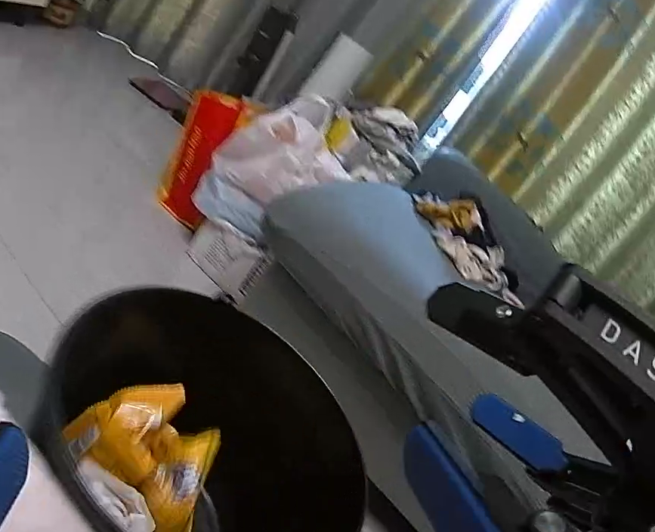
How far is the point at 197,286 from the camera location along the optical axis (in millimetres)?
1046

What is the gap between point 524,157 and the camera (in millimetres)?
1661

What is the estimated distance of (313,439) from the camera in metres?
0.339

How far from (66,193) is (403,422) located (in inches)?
35.29

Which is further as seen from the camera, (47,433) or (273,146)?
(273,146)

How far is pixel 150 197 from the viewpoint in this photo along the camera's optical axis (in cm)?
120.3

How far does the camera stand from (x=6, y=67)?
4.101ft

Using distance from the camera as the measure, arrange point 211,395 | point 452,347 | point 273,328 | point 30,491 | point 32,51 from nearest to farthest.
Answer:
1. point 30,491
2. point 211,395
3. point 452,347
4. point 273,328
5. point 32,51

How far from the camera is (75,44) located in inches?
71.48

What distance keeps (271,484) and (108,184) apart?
3.345 ft

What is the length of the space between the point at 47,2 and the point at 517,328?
2345 mm

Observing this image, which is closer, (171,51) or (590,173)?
(590,173)

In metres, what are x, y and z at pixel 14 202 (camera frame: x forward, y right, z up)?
(0.832, -0.664, 0.150)

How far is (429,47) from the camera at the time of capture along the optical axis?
1.699m

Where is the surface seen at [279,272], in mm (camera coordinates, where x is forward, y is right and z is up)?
(796, -82, -11)

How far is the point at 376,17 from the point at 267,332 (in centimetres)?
178.3

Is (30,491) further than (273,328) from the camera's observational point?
No

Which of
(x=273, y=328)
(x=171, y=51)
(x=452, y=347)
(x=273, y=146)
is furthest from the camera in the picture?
(x=171, y=51)

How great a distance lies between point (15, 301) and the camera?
2.168 ft

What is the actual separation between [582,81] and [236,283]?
152.9 centimetres

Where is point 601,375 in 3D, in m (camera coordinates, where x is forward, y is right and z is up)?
(0.105, 0.075, -0.026)

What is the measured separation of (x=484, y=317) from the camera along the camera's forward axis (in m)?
0.145

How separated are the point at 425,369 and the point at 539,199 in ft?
4.272
